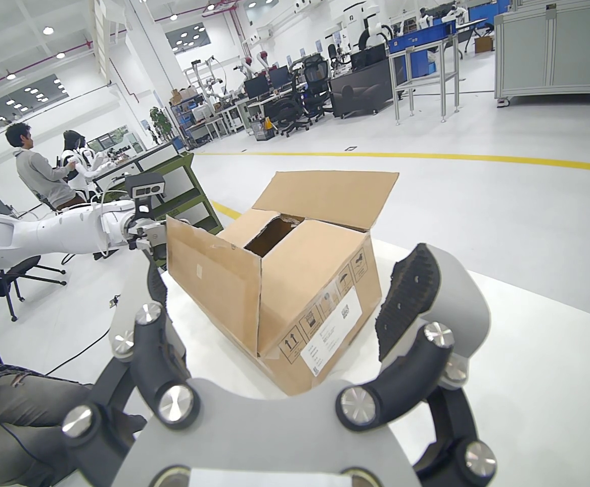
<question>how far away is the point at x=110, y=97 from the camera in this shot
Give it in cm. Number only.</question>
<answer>528.0</answer>
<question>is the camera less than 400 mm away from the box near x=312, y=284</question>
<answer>Yes</answer>
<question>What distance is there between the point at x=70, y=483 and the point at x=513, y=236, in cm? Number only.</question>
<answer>203.2</answer>
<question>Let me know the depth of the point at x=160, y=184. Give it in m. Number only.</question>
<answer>0.440</answer>
